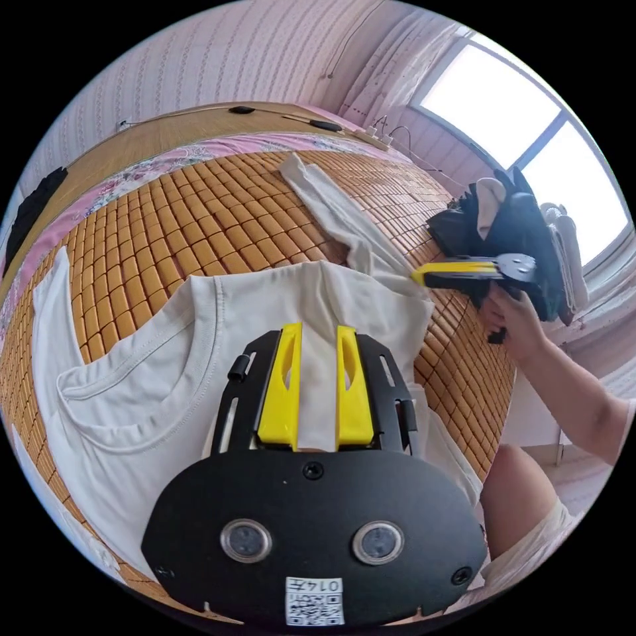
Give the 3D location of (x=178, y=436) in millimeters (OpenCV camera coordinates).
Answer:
(-166, 129, 154)

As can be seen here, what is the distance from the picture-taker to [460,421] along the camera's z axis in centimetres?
29.7

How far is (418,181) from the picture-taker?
2.502 feet

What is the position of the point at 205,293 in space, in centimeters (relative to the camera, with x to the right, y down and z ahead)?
(-14.7, -4.0, 20.9)

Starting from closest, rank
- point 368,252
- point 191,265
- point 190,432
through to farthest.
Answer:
1. point 190,432
2. point 191,265
3. point 368,252

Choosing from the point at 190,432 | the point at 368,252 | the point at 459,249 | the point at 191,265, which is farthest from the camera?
the point at 459,249

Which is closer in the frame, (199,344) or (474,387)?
(199,344)

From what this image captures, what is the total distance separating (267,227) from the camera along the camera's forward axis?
0.310m

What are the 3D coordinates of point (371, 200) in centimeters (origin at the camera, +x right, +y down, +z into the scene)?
(15.2, -37.2, 47.2)

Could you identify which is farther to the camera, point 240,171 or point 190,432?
point 240,171

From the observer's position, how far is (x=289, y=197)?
1.172ft

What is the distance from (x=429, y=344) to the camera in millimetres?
334

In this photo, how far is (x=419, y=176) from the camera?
840 mm

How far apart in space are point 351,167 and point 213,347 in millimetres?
744

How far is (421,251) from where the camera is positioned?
0.452m

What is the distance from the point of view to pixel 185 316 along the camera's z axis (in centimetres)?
20.3

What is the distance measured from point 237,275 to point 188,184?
33.9cm

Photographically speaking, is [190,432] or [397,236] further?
[397,236]

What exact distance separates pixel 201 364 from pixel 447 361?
0.437m

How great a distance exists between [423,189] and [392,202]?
456mm

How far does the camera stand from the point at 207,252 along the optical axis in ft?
0.849

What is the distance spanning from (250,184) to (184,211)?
163 mm

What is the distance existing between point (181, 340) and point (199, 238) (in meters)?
0.184
